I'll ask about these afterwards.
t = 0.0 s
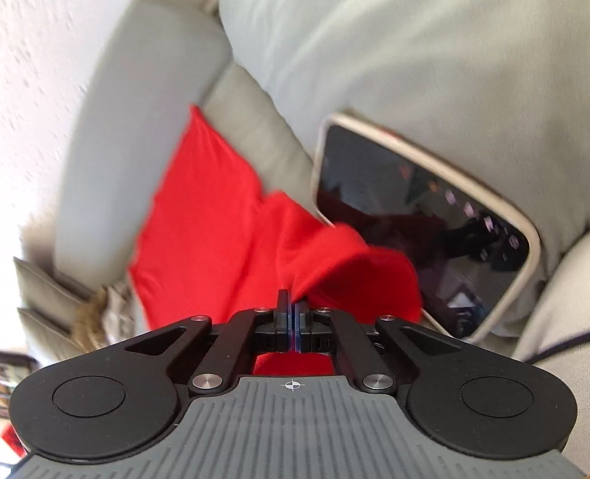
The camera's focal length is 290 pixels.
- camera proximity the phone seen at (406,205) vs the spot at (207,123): The phone seen at (406,205).
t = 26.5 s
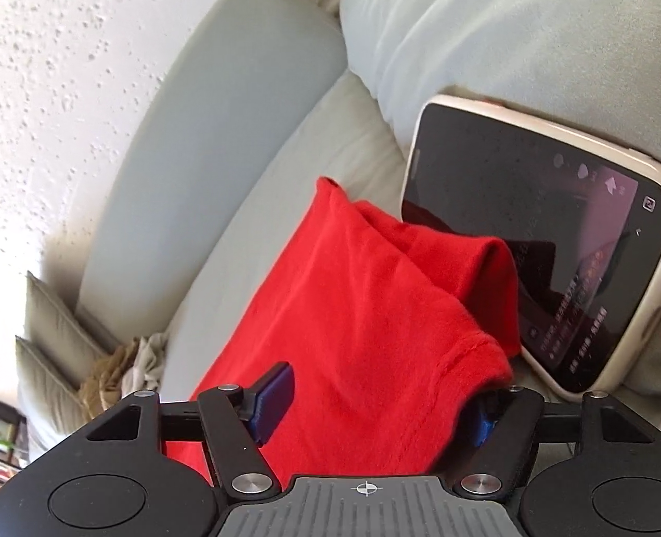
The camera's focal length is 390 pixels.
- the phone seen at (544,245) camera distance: 123 mm.
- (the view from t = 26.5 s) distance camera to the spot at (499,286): 136 mm.
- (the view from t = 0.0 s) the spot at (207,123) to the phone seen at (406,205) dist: 358 mm.
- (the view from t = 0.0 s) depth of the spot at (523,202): 94 mm.
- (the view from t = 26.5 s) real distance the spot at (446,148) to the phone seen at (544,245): 82 mm.
